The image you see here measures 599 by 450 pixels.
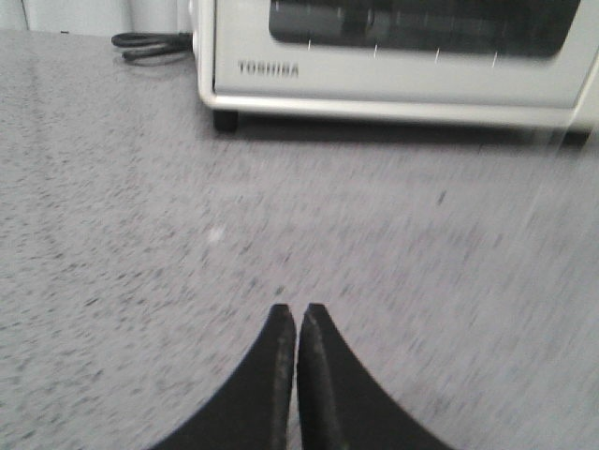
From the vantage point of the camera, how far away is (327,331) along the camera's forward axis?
96mm

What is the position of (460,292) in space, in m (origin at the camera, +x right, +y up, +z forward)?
(0.077, -0.041, 0.221)

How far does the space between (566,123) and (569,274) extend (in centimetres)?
16.8

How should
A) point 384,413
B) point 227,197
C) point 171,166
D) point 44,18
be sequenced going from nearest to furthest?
point 384,413, point 227,197, point 171,166, point 44,18

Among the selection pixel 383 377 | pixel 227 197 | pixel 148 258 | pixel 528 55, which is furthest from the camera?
pixel 528 55

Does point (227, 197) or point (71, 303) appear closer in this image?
point (71, 303)

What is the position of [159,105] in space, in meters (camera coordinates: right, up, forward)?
(-0.114, 0.082, 0.377)

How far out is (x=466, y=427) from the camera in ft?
0.541

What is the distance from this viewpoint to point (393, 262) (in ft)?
0.762

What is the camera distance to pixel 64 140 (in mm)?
310

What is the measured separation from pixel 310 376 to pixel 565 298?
0.188m

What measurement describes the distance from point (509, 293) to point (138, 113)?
0.938 ft

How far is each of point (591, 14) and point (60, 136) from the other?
38.8cm

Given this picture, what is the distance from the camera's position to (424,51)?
1.060 ft

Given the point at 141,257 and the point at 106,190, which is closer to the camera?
the point at 141,257

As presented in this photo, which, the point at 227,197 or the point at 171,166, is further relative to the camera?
the point at 171,166

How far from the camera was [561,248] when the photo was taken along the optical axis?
258mm

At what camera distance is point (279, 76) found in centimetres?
30.9

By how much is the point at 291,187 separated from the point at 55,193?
133mm

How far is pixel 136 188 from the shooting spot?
0.880ft

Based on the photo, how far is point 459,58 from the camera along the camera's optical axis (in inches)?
13.05

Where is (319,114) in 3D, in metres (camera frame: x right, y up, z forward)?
(0.014, 0.064, 0.321)

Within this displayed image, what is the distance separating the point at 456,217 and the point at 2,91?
1.173ft
